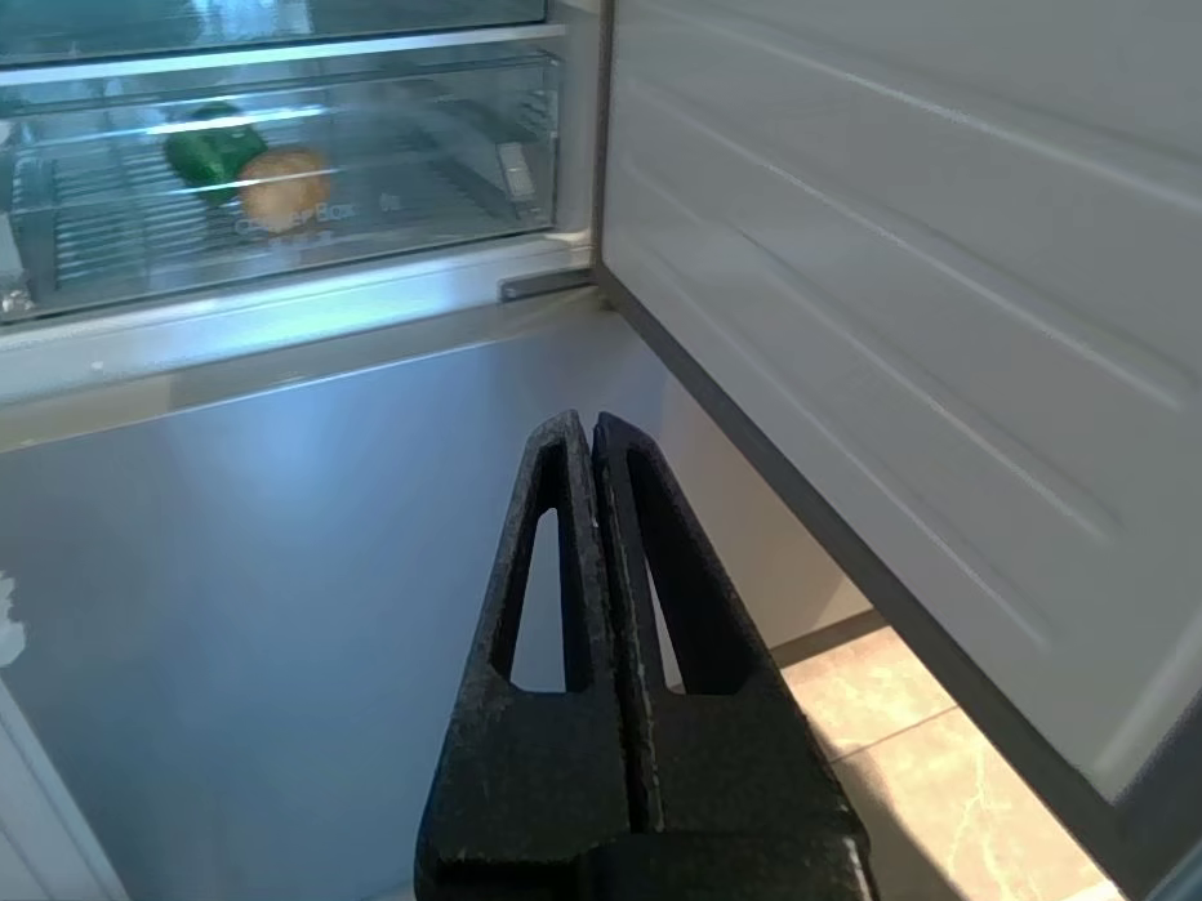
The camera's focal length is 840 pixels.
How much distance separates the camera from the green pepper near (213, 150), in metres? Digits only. 0.622
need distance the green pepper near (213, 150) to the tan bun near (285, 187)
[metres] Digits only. 0.059
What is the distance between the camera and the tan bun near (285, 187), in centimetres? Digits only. 65.8
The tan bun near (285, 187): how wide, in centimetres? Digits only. 7.0
